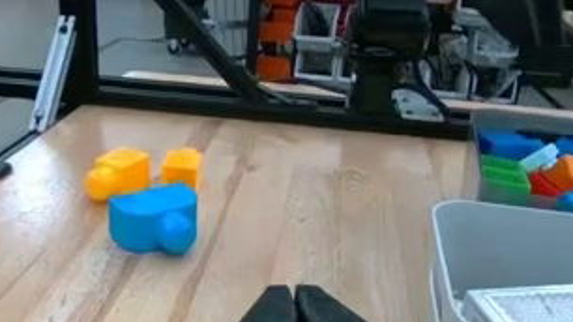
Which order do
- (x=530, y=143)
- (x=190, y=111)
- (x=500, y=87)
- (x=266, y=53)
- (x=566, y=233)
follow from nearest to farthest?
(x=566, y=233)
(x=530, y=143)
(x=190, y=111)
(x=500, y=87)
(x=266, y=53)

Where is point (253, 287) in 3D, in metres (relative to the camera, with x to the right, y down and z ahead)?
(-0.023, 0.086, 0.410)

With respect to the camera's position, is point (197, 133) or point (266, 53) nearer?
point (197, 133)

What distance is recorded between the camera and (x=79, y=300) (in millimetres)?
376

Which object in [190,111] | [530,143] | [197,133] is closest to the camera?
[530,143]

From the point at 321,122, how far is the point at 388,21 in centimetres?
14.0

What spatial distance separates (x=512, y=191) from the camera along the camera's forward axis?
0.432m

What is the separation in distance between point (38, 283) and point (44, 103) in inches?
13.60

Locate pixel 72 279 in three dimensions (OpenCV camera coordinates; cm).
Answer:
(-14.6, 8.1, 39.8)

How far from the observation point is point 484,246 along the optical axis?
1.200 ft

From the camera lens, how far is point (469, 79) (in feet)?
7.875

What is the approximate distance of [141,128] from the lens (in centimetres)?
69.5

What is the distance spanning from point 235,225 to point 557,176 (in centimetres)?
24.7

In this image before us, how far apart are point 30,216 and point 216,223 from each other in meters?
0.151

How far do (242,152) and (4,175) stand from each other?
23.7 cm

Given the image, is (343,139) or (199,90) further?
(199,90)

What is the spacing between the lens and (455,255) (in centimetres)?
36.6

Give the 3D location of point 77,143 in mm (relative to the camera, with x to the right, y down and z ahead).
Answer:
(-223, -19, 633)

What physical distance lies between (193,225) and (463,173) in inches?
12.47

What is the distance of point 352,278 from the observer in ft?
1.429

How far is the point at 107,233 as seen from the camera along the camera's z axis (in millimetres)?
460

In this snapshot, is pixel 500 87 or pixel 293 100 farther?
pixel 500 87

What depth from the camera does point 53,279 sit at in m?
0.396
